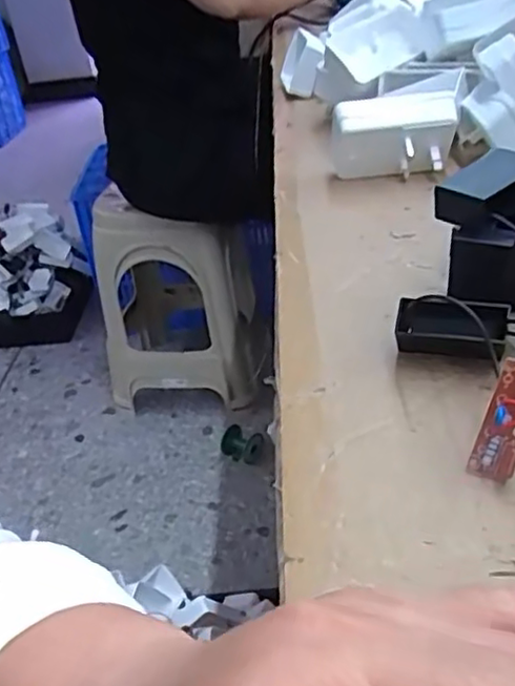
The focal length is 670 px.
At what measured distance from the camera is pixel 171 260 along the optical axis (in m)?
1.435

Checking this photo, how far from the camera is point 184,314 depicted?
6.359 ft

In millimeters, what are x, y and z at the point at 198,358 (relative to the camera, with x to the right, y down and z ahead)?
(-136, 41, 1546)

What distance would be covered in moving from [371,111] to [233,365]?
1093 millimetres

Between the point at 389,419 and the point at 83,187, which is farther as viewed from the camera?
the point at 83,187

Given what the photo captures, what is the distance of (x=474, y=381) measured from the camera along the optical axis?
0.303m

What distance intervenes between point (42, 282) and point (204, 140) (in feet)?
2.591

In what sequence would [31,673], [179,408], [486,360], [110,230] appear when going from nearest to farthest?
[31,673] < [486,360] < [110,230] < [179,408]

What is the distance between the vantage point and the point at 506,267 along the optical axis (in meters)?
0.297

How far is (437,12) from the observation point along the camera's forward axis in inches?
22.95

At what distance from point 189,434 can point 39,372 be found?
23.22 inches

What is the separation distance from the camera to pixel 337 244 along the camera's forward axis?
454mm

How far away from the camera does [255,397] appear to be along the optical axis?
1569mm

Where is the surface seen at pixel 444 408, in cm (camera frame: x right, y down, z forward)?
(8.0, 2.9, 28.6)

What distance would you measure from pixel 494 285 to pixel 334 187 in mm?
272

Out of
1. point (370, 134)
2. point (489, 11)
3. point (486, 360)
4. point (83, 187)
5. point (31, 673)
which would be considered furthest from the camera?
point (83, 187)

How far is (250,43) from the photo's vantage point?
4.693 ft

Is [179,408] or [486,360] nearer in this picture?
[486,360]

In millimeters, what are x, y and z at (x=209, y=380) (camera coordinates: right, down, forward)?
(-110, 91, 1548)

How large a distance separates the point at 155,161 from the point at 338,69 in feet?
3.206

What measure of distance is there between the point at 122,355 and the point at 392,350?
1304 mm

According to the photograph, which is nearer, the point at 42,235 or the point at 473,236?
the point at 473,236

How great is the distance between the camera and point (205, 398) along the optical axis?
1.618 meters
